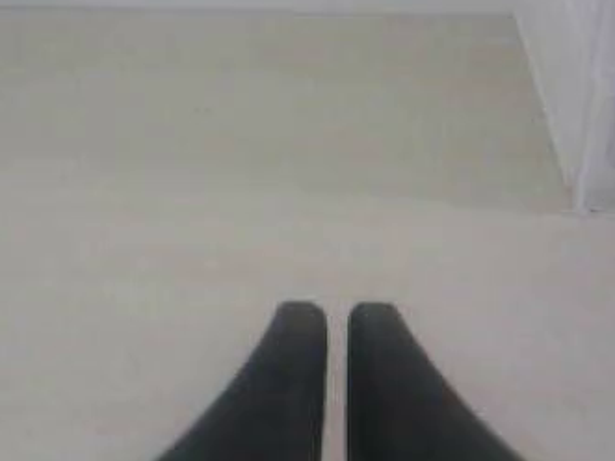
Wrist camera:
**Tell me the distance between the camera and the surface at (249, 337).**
15.4 inches

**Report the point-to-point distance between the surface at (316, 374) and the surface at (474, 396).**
10.8 inches

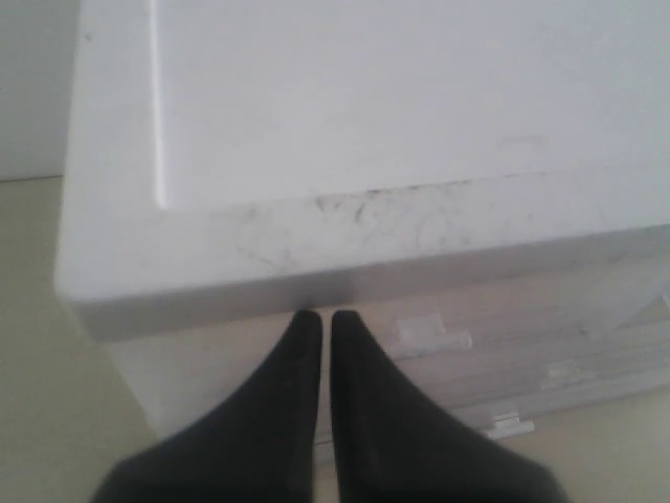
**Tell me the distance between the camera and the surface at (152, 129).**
5.2 inches

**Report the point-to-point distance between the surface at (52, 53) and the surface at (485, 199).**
12.1 inches

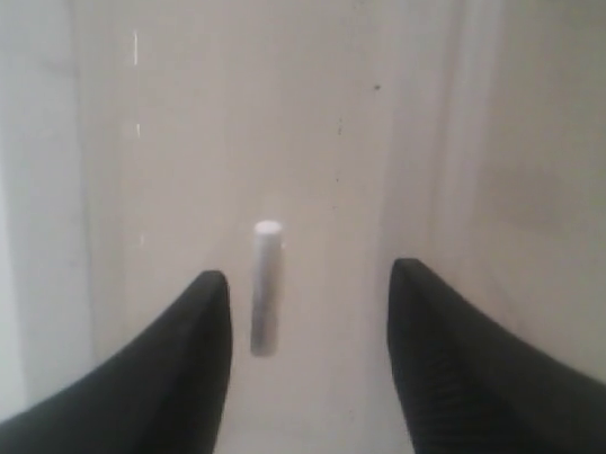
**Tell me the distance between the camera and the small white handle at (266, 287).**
4.9 inches

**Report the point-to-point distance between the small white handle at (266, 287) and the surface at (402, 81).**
2.1 inches

